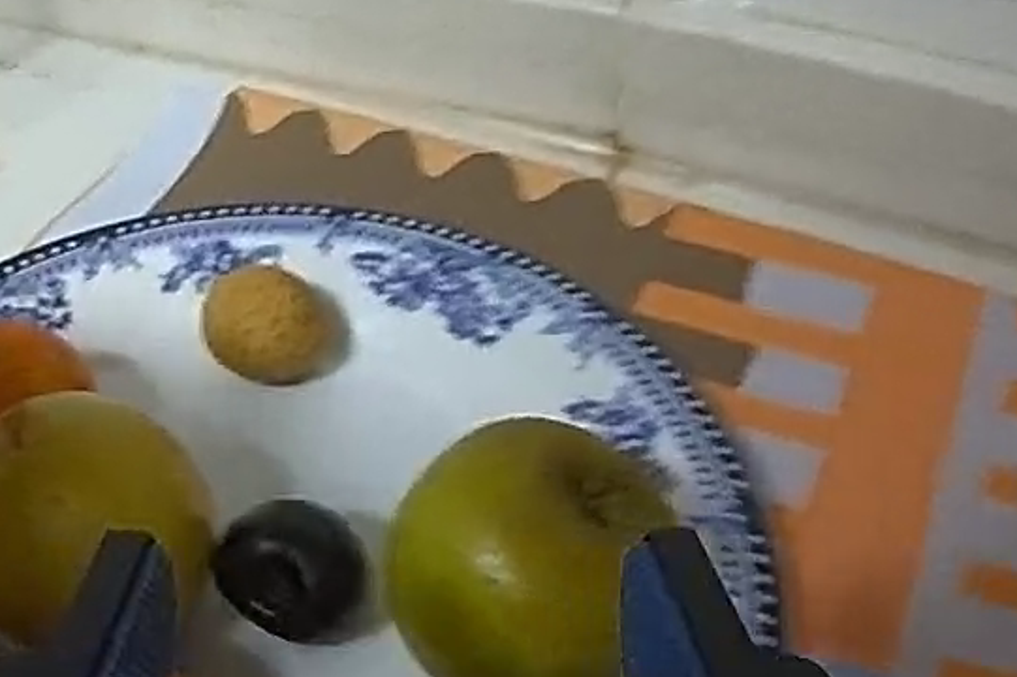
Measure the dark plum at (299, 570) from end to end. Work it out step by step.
True size ≈ 2.8 cm
Endpoints: (224, 533), (363, 603)
Size in the image = √((363 - 224)² + (603 - 533)²) = 156 px
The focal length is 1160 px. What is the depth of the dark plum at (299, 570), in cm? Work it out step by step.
Distance from the camera = focal length · true size / size in the image = 1160 · 2.8 / 156 = 20.8 cm
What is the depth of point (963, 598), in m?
0.197
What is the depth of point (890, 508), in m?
0.216
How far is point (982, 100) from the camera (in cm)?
25.0
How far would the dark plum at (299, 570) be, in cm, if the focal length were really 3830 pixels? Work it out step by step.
Distance from the camera = focal length · true size / size in the image = 3830 · 2.8 / 156 = 68.7 cm
